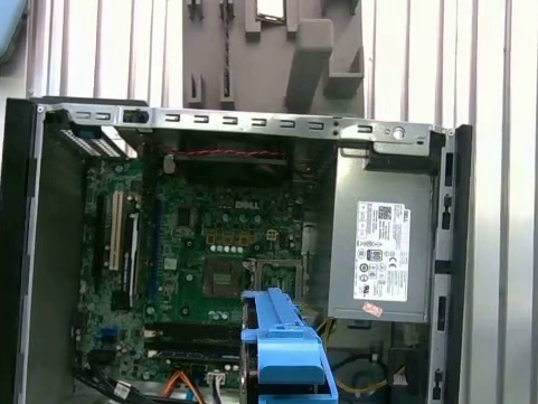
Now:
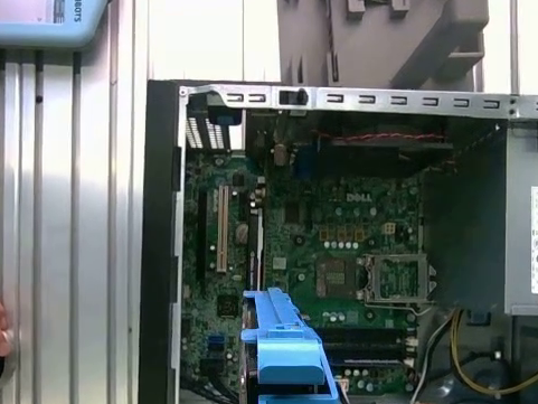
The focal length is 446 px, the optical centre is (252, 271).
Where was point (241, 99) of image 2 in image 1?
[88, 116]
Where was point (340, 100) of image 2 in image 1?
[177, 119]
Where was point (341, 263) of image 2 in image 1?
[228, 266]
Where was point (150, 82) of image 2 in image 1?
[10, 100]
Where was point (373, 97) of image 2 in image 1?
[206, 117]
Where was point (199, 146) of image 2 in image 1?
[97, 154]
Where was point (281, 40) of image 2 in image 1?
[184, 57]
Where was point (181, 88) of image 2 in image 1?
[39, 106]
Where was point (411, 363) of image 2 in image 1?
hidden
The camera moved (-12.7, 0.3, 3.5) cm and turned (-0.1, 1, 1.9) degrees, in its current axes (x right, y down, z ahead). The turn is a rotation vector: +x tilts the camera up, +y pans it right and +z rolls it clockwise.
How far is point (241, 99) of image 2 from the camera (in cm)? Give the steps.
In image 1: (88, 116)
Lens distortion: small
With the camera's turn undone = (88, 116) rotated by (0.1, -1, -1.9) degrees = (74, 120)
Shift in x = 74 - 241 = -167 px
Pixels from centre = 74 - 252 = -178 px
Depth = (focal length · move right - pixels from centre · move ahead) / shift = (446 · (-12.7) - (-178) · 3.5) / (-167) = (-5664.2 - (-623)) / (-167) = -5041.2 / (-167) = 30.2 cm
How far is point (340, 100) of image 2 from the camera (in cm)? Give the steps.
In image 1: (177, 119)
Lens distortion: small
With the camera's turn undone = (177, 119) rotated by (0.1, -1, -1.9) degrees = (164, 120)
Shift in x = 164 - 340 = -176 px
Pixels from centre = 164 - 252 = -88 px
Depth = (focal length · move right - pixels from centre · move ahead) / shift = (446 · (-12.7) - (-88) · 3.5) / (-176) = (-5664.2 - (-308)) / (-176) = -5356.2 / (-176) = 30.4 cm
